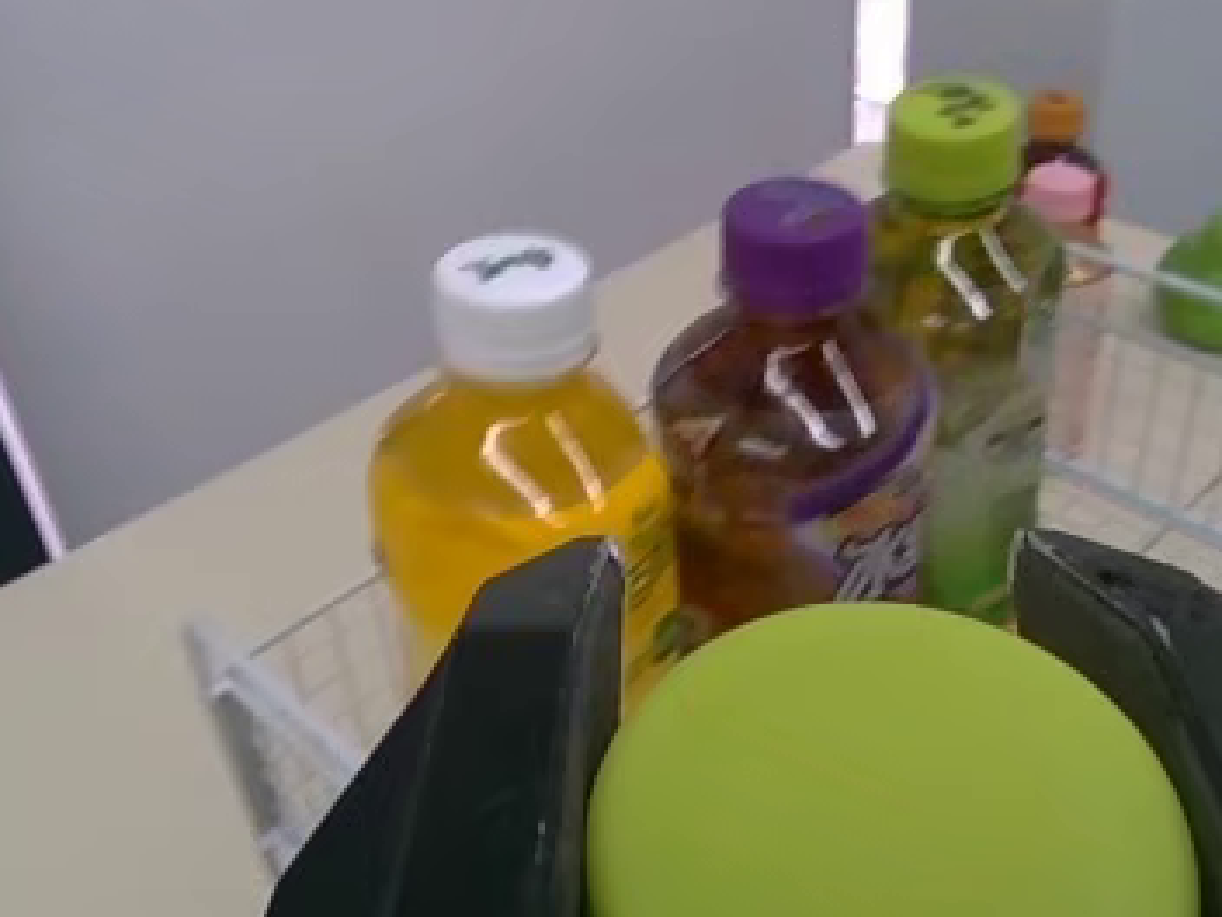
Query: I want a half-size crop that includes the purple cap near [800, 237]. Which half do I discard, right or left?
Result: left
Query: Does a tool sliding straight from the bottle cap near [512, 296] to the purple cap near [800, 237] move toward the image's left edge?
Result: no
